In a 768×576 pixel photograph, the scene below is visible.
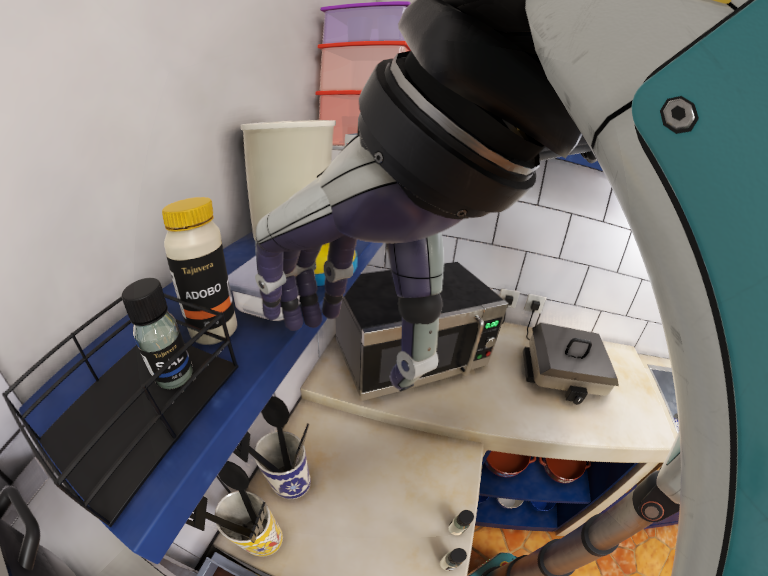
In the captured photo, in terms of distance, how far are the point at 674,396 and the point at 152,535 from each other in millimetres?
2082

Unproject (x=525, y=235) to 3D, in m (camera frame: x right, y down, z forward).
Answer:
(0.562, -0.208, 1.170)

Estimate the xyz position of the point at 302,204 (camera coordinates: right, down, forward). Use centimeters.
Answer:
(-3.1, -3.2, 11.6)

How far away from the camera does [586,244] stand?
3.628 ft

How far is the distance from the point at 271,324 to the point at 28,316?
30.6 cm

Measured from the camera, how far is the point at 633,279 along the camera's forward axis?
1.099 m

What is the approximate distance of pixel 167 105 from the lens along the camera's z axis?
0.325m

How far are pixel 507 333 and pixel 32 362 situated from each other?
1452 millimetres

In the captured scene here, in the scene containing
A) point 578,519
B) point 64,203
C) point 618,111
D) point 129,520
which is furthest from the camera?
point 578,519

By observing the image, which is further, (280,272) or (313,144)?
(313,144)

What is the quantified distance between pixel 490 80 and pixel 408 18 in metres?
0.031

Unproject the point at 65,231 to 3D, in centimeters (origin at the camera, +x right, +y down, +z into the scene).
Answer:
(-36.3, -6.4, 23.0)

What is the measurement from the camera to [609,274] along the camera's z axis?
1.128m

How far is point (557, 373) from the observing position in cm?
93.9

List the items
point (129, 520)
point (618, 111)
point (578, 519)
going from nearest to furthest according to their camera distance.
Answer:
point (618, 111)
point (129, 520)
point (578, 519)

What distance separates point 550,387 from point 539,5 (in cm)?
116.6

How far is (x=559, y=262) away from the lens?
3.861 ft

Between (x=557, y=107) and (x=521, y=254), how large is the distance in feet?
4.106

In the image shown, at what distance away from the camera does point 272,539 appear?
0.516m

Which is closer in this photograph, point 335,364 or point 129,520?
point 129,520

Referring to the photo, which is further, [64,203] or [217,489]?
[217,489]

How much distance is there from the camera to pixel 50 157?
18.5 cm

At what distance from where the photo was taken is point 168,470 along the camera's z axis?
0.179m
